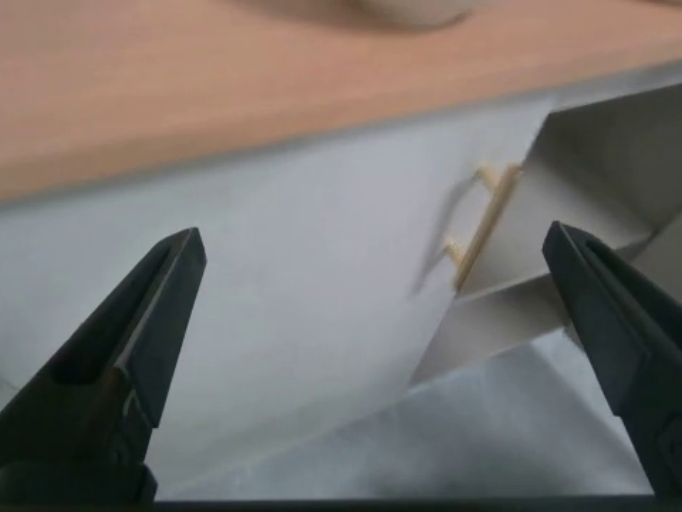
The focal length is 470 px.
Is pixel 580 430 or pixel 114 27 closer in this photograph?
pixel 114 27

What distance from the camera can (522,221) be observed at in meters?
0.599

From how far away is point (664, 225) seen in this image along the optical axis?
58.8cm

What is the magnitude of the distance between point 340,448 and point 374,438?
0.197 ft

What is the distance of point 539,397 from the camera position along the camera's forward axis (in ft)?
2.772

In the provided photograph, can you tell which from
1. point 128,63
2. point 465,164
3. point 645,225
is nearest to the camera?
point 128,63

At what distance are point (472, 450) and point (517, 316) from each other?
24.2 centimetres

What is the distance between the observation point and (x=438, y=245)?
36.7 centimetres

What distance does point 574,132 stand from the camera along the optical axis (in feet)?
2.257

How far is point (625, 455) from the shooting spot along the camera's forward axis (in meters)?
0.797

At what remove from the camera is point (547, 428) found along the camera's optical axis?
2.667 ft

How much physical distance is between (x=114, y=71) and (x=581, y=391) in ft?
3.048

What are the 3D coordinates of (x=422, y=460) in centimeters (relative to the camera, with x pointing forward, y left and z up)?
(76.7, -13.6, -34.0)

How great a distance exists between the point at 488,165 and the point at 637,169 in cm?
42.4

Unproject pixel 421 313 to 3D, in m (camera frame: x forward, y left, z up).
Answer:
(0.472, -0.082, -0.059)

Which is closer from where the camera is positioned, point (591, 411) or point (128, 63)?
point (128, 63)

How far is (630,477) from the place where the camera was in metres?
0.776

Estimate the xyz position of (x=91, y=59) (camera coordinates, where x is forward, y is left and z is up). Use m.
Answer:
(0.168, 0.090, 0.071)

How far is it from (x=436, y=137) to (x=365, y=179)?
0.046 meters

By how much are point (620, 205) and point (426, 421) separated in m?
0.461

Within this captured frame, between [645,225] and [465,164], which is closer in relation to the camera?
[465,164]

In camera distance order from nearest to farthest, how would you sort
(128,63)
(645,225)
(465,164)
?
1. (128,63)
2. (465,164)
3. (645,225)

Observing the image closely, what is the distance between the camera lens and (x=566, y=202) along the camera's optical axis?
62.7 centimetres
